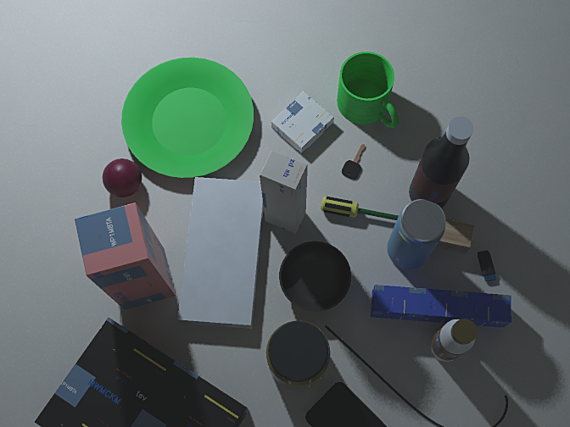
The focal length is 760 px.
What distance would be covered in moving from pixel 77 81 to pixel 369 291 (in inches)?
21.90

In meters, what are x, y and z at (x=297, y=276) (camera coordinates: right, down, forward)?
(0.018, 0.090, 1.090)

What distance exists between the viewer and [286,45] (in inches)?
47.69

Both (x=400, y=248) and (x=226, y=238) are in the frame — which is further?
(x=226, y=238)

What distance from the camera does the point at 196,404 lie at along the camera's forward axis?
0.985 metres

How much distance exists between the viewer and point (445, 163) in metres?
0.969

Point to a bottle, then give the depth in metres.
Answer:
(443,163), 0.972 metres

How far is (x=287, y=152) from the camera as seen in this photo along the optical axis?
115.4cm

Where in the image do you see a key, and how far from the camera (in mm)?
(353, 166), 1142 mm

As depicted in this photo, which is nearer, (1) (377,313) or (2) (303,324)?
(2) (303,324)

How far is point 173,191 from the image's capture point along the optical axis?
3.732 feet

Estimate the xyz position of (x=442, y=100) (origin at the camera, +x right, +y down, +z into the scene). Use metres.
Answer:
(0.243, -0.175, 1.178)

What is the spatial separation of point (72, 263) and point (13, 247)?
91 mm

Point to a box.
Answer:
(221, 253)

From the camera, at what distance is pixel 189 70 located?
1183mm

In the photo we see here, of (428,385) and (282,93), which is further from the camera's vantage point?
(282,93)

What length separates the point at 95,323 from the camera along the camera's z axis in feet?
3.536

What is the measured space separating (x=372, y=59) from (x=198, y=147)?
0.292 meters

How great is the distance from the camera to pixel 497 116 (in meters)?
1.168

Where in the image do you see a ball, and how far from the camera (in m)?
[122,178], 1.087 m

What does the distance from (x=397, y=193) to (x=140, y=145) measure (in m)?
0.390
